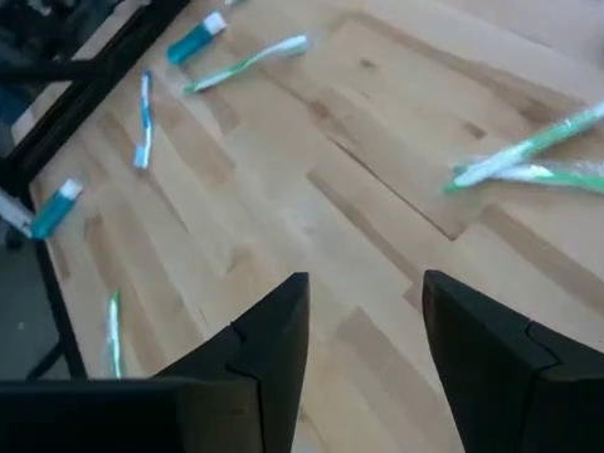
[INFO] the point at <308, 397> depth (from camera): 32.6 centimetres
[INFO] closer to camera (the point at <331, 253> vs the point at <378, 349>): the point at <378, 349>
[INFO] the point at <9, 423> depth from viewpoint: 3.6 centimetres
